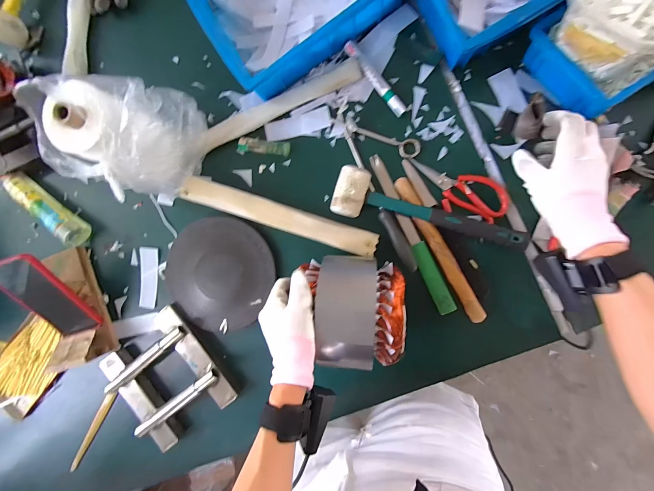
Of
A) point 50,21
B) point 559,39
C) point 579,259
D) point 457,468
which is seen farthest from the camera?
point 50,21

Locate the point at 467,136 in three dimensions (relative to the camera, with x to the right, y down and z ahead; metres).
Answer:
(0.217, -0.168, 0.451)

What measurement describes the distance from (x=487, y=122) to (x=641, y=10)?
0.566 feet

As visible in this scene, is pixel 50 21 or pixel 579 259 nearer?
pixel 579 259

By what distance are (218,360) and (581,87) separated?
2.181 ft

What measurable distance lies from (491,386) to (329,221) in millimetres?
1076

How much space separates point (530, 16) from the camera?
1.152 ft

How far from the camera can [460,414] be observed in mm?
522

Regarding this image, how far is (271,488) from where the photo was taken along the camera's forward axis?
0.924 feet

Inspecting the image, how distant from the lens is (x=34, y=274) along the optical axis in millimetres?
469

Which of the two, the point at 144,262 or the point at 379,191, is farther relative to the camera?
the point at 144,262

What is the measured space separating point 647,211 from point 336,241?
45.5 centimetres

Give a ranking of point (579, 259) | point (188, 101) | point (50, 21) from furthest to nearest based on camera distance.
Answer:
1. point (50, 21)
2. point (188, 101)
3. point (579, 259)

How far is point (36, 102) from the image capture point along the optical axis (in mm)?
371

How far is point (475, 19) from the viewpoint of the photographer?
37.0 cm

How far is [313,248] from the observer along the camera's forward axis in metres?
0.502

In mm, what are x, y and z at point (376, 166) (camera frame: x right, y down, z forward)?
(81, -127, 471)

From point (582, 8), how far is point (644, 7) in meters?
0.051

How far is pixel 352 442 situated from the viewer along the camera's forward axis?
50.3cm

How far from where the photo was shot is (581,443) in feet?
3.624

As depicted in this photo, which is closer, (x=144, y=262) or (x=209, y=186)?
(x=209, y=186)

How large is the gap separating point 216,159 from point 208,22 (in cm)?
19.4

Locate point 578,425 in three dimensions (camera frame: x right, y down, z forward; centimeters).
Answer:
(94.9, 67.8, 110.2)
